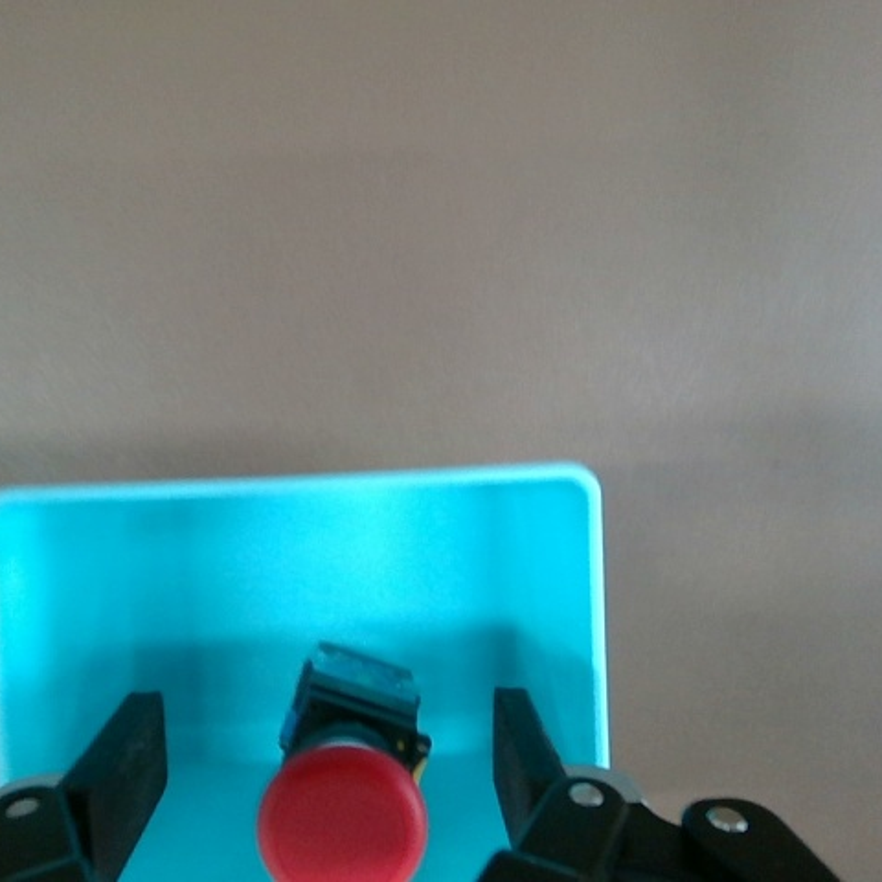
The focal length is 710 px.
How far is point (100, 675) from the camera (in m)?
0.213
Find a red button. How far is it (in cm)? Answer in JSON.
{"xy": [342, 813], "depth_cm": 15.5}
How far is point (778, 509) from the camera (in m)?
0.233
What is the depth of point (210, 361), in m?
0.229
